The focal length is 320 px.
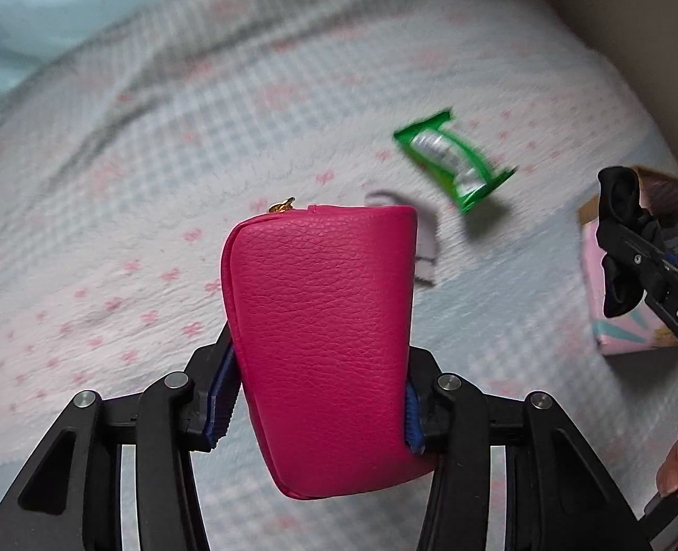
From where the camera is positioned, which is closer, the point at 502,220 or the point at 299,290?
the point at 299,290

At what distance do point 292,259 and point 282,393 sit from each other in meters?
0.035

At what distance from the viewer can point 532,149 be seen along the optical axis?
30.6 centimetres

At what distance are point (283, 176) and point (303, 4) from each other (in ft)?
0.869

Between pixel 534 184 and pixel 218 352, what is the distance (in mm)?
343

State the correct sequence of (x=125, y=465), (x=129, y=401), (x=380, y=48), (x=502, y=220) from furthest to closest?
(x=380, y=48), (x=502, y=220), (x=125, y=465), (x=129, y=401)

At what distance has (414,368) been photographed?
8.7cm

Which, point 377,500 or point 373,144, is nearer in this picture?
point 377,500

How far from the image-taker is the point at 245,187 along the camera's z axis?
26.0 centimetres

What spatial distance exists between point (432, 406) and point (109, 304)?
10.23 inches

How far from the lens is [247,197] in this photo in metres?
0.258

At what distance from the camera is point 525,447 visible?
0.062 metres

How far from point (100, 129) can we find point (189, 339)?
0.251 metres

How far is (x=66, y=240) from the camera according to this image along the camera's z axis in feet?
0.750

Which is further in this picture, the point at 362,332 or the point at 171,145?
the point at 171,145

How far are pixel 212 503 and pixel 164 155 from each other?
12.23 inches

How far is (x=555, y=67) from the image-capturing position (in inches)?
14.22

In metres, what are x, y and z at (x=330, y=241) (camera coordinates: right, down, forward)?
(-0.002, -0.008, 0.078)

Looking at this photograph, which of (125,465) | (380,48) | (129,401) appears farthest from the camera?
(380,48)

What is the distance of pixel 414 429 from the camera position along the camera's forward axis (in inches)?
2.77

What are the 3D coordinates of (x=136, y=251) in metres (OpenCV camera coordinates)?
(-0.171, -0.017, 0.236)

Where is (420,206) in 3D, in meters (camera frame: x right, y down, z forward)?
(0.064, -0.052, 0.242)

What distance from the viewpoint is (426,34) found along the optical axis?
0.339 meters
